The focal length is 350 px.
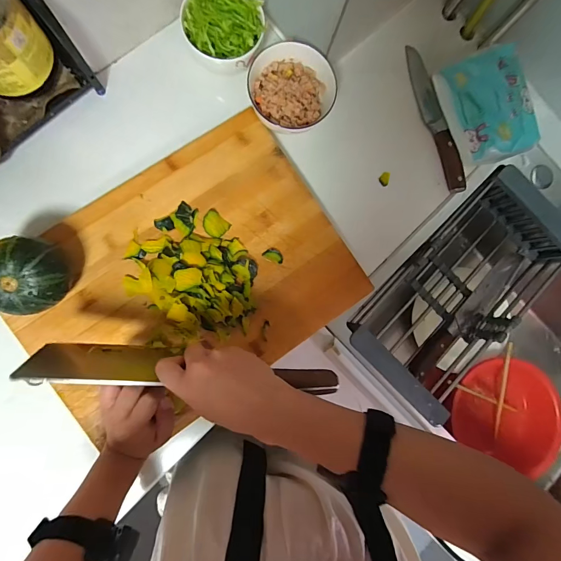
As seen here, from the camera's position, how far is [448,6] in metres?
0.530

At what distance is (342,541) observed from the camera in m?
0.338

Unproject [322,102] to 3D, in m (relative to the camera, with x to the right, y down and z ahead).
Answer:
(0.057, -0.244, 0.480)

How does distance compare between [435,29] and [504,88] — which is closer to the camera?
[504,88]

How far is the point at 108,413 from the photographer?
0.380m

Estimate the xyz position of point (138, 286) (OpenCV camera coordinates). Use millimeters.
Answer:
(-183, 7, 453)

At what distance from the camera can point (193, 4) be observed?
43.7cm

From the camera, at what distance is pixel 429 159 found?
1.687ft

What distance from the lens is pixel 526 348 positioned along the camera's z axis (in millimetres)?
809

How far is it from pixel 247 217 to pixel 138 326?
20.2 centimetres

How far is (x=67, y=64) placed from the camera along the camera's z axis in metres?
0.456

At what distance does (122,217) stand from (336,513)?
426mm

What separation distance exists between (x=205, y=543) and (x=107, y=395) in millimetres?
179

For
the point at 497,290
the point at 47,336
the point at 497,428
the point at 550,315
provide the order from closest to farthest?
the point at 47,336, the point at 497,290, the point at 497,428, the point at 550,315

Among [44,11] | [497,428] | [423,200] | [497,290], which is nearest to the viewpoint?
[44,11]

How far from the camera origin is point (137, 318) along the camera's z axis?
45.3 cm

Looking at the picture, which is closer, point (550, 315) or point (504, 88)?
point (504, 88)

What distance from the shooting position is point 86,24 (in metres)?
0.390

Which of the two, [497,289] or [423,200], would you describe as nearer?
[423,200]

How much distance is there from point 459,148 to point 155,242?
0.451 m

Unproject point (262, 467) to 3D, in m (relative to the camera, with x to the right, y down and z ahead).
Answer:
(-0.022, 0.235, 0.441)

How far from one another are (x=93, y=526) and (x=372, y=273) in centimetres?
43.6

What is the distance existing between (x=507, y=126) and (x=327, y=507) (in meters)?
0.520
